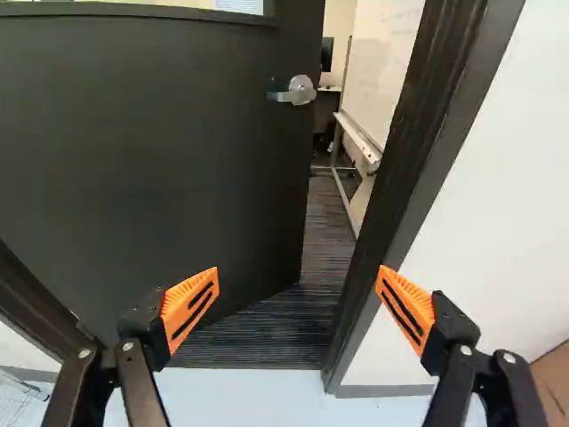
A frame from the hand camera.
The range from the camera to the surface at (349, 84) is 169.1 centimeters.
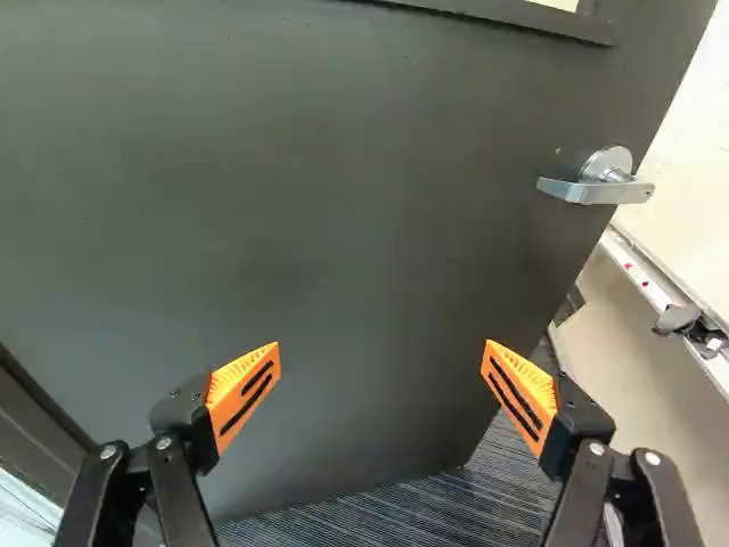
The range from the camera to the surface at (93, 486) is 8.6 centimeters.
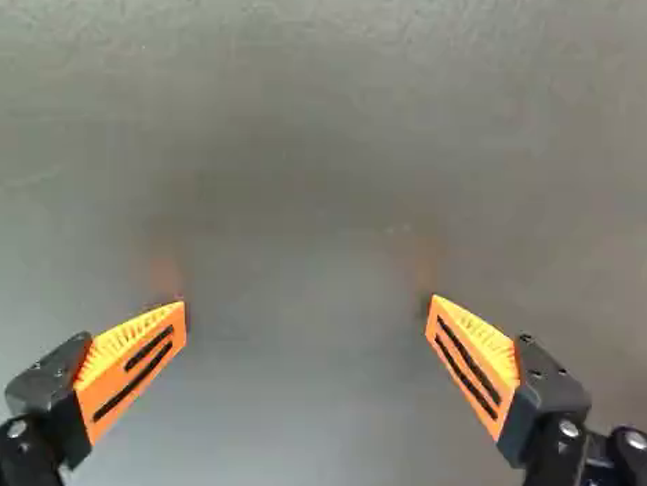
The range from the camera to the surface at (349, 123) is 15.0 centimeters.
